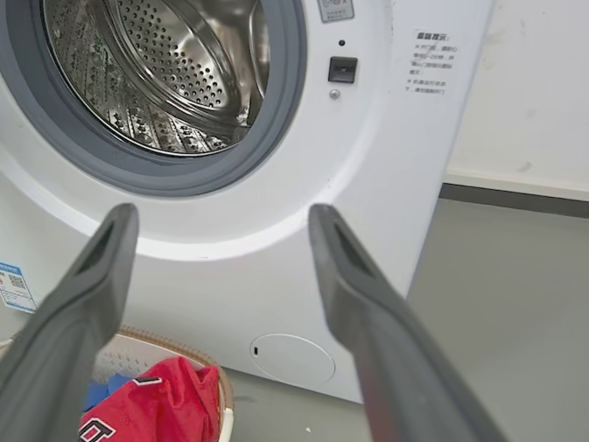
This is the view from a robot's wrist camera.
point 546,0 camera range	0.828 m
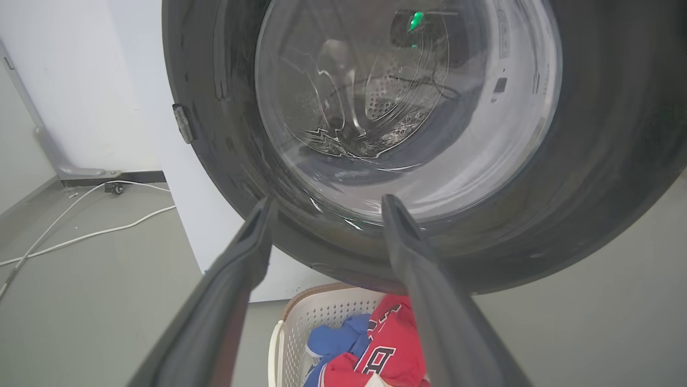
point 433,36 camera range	0.356 m
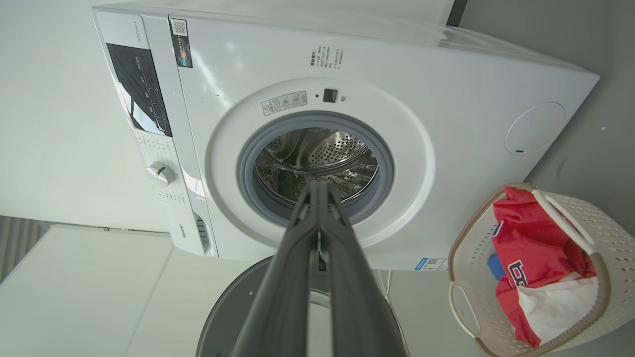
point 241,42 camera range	0.352 m
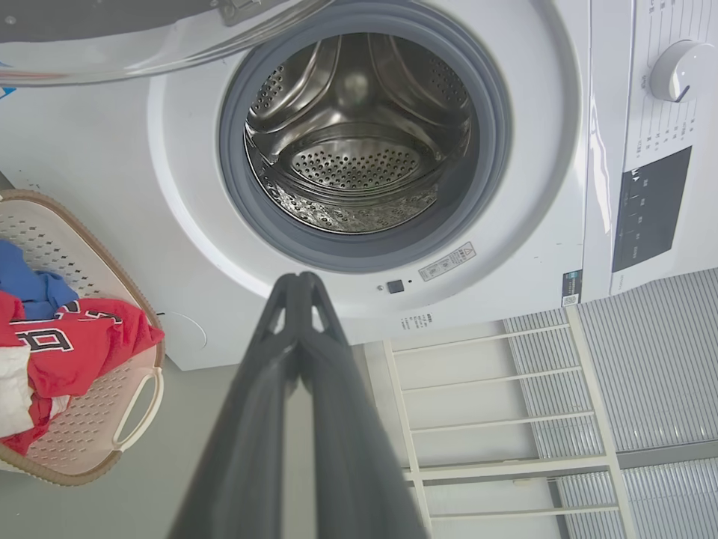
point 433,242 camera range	0.526 m
